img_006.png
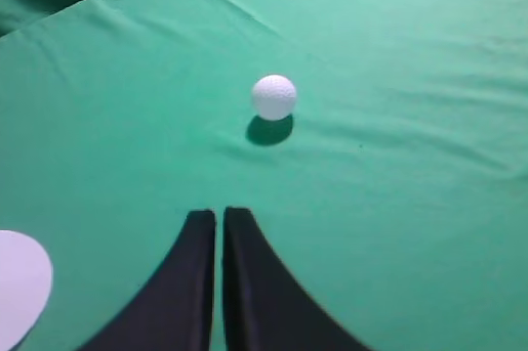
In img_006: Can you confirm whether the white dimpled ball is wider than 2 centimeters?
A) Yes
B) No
A
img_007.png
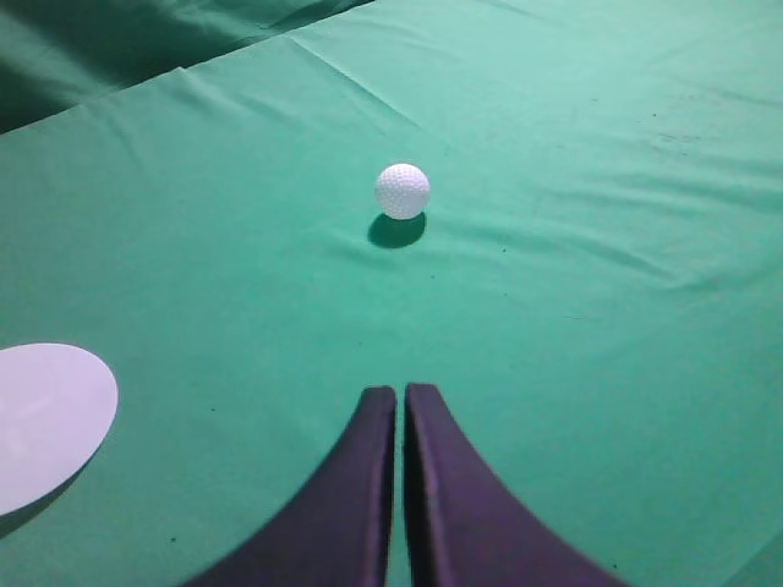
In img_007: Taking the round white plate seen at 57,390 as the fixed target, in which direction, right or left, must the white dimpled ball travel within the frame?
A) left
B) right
A
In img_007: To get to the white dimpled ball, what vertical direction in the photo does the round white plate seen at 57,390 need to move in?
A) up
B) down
A
